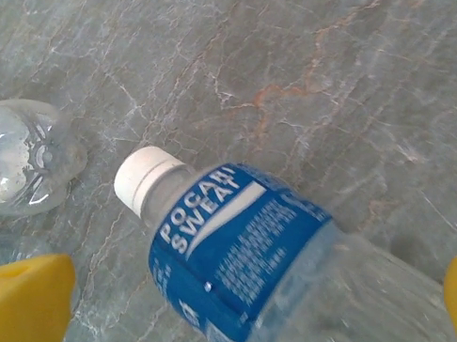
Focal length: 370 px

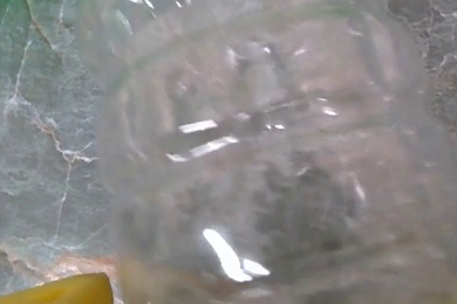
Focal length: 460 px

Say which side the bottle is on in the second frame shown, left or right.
right
